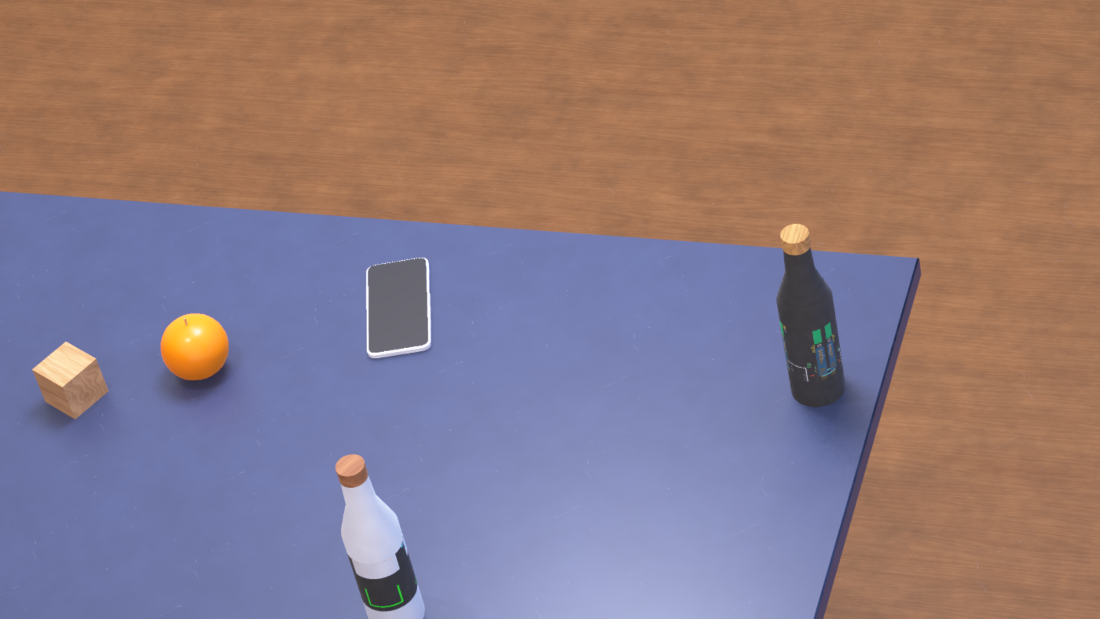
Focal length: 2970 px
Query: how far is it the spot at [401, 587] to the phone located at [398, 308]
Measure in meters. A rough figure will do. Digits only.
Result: 0.5
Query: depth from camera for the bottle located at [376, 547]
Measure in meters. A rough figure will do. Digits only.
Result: 3.0
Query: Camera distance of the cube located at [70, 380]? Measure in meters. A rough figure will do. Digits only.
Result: 3.4
